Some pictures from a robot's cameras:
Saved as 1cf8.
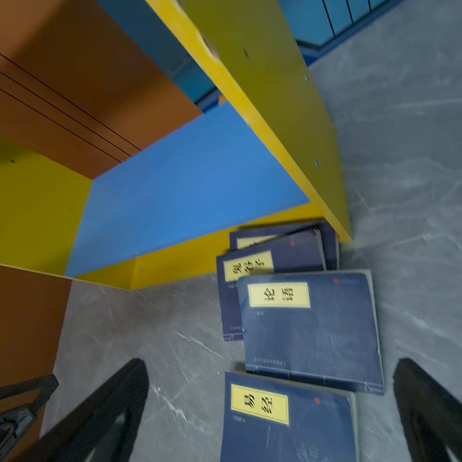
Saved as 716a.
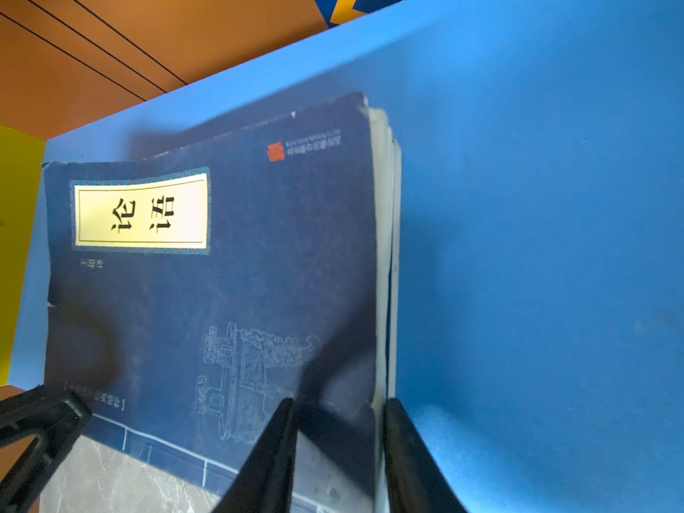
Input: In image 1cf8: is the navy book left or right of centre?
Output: right
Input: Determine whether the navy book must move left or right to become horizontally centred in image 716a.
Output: right
